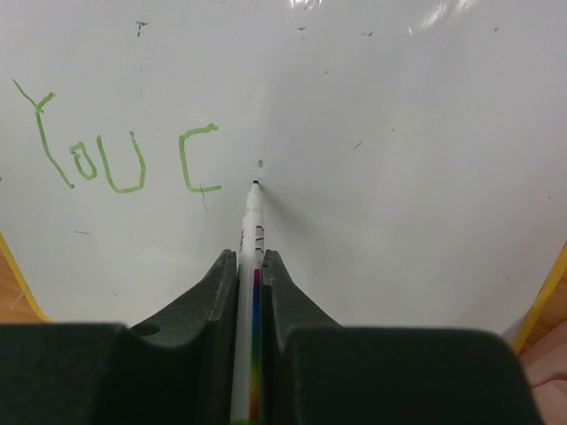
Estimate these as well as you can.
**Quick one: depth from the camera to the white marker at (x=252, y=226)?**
164 mm, roughly.

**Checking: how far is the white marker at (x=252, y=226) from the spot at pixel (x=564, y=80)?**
Approximately 138 mm.

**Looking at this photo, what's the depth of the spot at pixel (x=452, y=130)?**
171 mm or so.

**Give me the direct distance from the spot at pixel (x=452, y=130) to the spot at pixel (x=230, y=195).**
Roughly 113 mm.

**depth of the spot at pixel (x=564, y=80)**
It's 154 mm away.

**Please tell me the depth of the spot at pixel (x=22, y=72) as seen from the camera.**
The camera is 185 mm from the spot at pixel (x=22, y=72).

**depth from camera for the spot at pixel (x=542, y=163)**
174 mm or so.

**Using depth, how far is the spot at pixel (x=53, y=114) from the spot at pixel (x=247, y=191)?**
My estimate is 111 mm.

